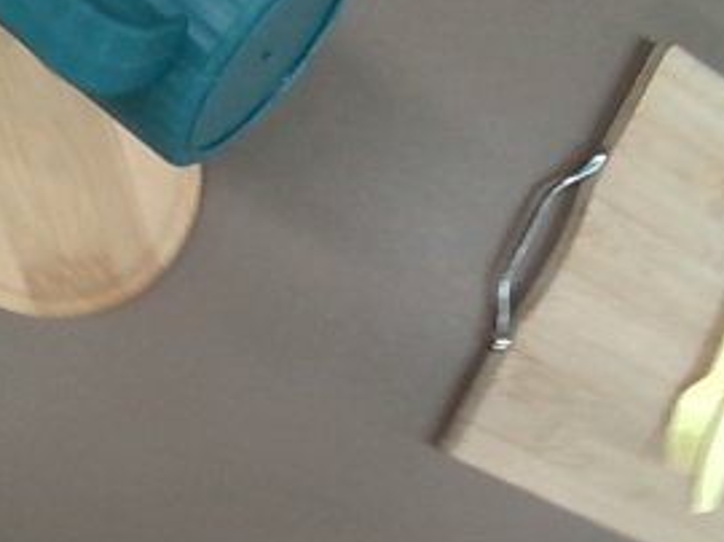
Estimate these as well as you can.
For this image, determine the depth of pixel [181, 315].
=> Approx. 51.6 cm
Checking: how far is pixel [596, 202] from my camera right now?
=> Approx. 55.5 cm
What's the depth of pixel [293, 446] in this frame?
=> Approx. 54.4 cm
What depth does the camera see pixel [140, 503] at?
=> Approx. 52.4 cm
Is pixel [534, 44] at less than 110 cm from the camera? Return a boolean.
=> True
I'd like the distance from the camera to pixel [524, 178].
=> Approx. 55.9 cm
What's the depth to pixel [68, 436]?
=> Approx. 50.8 cm
